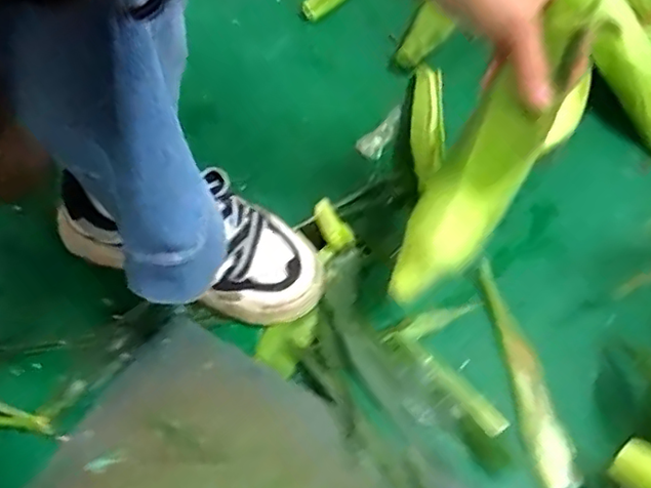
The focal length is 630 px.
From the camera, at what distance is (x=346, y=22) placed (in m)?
0.776

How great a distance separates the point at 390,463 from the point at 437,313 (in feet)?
0.478

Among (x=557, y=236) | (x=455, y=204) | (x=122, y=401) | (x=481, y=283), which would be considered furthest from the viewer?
(x=557, y=236)

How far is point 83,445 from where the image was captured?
0.504 m

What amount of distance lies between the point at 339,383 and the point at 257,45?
1.460ft

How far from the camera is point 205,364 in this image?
1.799ft

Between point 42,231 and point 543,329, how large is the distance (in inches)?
20.10

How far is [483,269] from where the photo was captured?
60.5cm

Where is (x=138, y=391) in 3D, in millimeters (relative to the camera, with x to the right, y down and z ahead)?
(-156, 123, 532)

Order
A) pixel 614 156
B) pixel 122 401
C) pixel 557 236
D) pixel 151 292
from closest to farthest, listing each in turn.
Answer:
1. pixel 151 292
2. pixel 122 401
3. pixel 557 236
4. pixel 614 156

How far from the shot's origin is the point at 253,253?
1.823ft

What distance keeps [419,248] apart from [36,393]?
1.112 ft

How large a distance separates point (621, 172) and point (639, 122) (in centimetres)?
6.0

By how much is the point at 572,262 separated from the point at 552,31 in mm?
310

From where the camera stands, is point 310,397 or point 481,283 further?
point 481,283

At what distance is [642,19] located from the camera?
71.9 cm

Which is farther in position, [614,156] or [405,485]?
[614,156]

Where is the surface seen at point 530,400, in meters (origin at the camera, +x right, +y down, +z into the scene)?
(0.178, 0.136, 0.557)

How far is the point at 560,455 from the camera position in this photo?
0.535 metres

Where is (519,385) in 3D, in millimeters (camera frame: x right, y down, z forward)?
(171, 125, 565)

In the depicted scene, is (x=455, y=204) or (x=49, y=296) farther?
(x=49, y=296)

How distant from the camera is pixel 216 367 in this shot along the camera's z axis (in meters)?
0.549

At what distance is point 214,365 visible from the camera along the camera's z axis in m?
0.549
